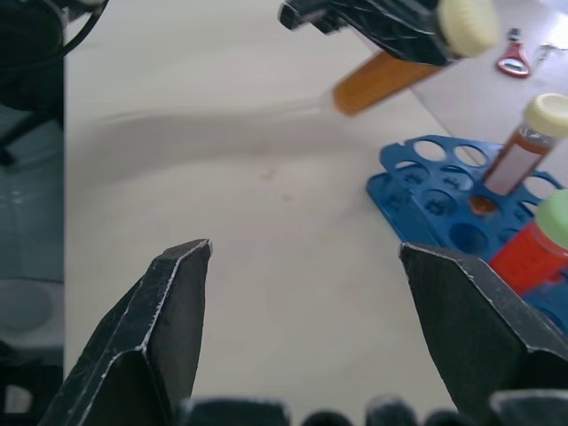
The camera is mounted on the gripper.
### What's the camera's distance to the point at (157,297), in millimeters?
The depth is 66 millimeters.

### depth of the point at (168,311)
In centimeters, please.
It's about 6.7 centimeters away.

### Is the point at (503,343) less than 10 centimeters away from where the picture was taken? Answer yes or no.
yes

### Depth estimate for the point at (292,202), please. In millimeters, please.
309 millimeters or so.

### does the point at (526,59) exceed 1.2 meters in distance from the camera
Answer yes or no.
no

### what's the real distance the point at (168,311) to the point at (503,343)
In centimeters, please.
Straight line: 6.1 centimeters.

